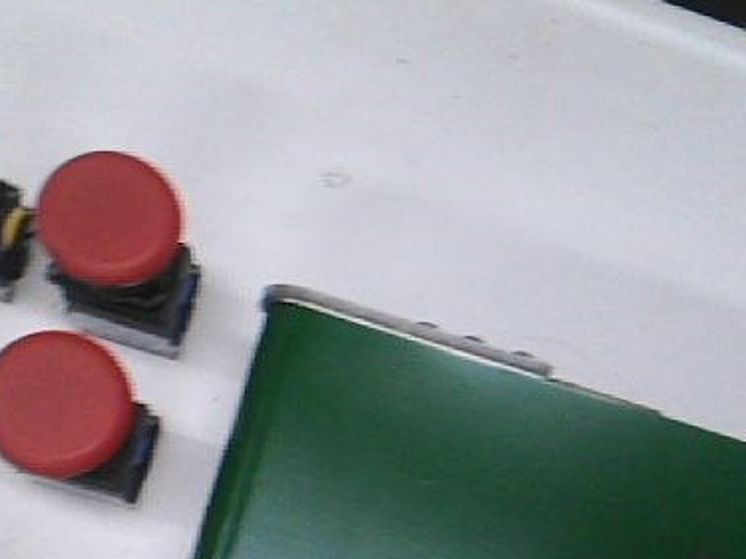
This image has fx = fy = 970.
> If you push the red button at (110,213) toward the centre of the photo, on which side of it are you, left or right?
left
> Should the camera pan left to bring the red button at (110,213) to the centre of the shot?
yes
